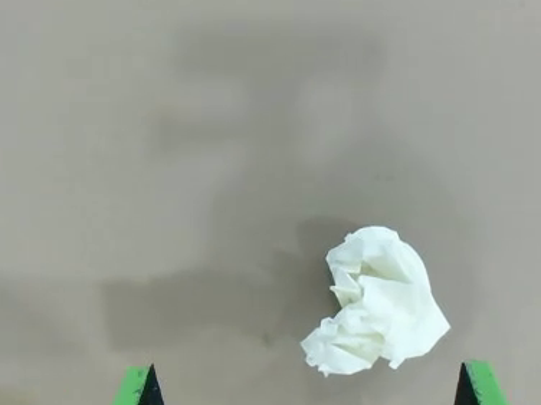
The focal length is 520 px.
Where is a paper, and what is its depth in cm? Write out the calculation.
Position in the image: (392, 318)
Opposite edges: (337, 246), (383, 356)
Size in the image = sqrt((383 - 337)^2 + (356 - 246)^2) = 119 px
Physical size ≈ 4.5 cm
Distance = focal length * physical size / size in the image = 520 * 4.5 / 119 = 19.7 cm
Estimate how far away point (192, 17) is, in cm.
19.0
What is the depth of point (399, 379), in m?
0.22
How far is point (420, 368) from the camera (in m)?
0.22
